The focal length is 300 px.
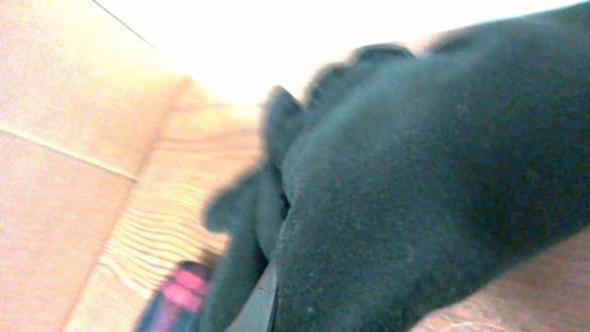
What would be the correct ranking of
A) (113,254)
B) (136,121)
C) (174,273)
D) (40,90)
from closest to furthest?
(174,273), (40,90), (113,254), (136,121)

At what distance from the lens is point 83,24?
0.424m

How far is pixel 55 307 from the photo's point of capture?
0.419 meters

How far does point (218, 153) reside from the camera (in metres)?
0.407

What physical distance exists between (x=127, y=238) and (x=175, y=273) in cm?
19.5

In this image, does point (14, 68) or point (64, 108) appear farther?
point (64, 108)

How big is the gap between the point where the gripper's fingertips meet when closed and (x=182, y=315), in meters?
0.209

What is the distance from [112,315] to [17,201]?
19.1 centimetres

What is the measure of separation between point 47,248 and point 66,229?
3.2 centimetres

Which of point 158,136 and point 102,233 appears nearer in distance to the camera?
point 102,233

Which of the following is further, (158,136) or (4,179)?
(158,136)

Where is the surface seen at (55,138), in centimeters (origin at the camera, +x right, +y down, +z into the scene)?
(-33.3, -3.9, 40.8)

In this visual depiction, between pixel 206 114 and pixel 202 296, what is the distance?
28.9 cm

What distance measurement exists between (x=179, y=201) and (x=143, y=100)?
0.202 m

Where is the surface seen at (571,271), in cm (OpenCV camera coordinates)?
(15.9, 6.1, 17.2)

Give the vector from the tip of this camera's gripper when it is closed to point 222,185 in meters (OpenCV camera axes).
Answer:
(-0.093, -0.010, 0.279)

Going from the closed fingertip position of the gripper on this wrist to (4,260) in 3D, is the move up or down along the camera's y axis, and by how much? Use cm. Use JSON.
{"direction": "down", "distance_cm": 8.5}

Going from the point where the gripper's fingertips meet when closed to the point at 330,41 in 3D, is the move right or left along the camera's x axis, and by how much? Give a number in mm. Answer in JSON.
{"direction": "right", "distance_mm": 42}

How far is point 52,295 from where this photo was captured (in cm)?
41.5

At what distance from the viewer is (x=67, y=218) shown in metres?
0.423

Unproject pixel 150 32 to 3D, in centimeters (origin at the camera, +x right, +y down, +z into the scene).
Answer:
(-23.3, -21.3, 47.1)

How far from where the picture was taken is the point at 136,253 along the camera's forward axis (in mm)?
411

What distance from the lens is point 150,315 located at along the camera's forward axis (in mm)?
273

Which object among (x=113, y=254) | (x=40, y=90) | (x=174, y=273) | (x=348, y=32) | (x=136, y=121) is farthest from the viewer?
(x=136, y=121)

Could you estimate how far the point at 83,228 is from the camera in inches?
17.26

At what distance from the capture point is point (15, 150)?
37.6 cm
